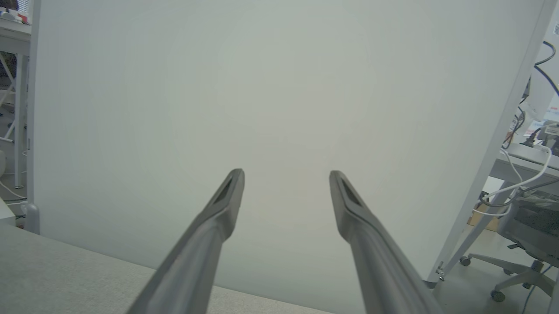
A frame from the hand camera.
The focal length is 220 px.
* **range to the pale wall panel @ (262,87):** 403 millimeters
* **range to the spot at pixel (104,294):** 302 millimeters
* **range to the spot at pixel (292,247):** 460 millimeters
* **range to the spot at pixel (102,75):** 438 millimeters
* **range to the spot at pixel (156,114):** 438 millimeters
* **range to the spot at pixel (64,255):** 354 millimeters
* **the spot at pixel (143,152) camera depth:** 460 millimeters
